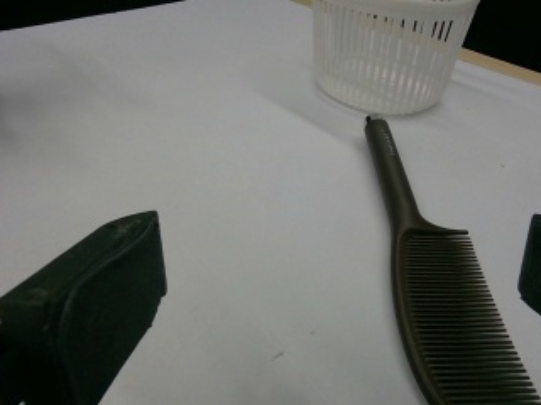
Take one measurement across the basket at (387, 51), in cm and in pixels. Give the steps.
Physical size ≈ 12.2 cm
Edge pixels: (313, 58), (457, 58)
Size in pixels = 457 - 313 = 144 px
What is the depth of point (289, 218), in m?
0.229
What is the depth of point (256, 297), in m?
0.187
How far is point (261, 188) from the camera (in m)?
0.249
